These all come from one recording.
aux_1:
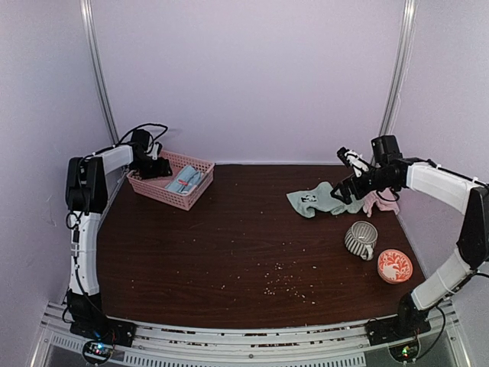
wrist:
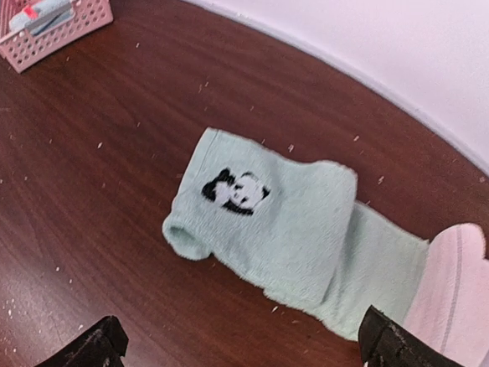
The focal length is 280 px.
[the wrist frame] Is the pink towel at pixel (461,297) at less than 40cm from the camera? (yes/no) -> yes
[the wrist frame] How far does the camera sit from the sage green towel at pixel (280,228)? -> 26.3cm
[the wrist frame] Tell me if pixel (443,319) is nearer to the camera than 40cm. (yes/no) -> yes
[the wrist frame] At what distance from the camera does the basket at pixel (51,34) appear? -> 34.6cm
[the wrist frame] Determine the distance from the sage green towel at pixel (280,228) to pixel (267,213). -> 1.8cm
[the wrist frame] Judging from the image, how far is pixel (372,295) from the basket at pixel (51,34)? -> 57.4cm
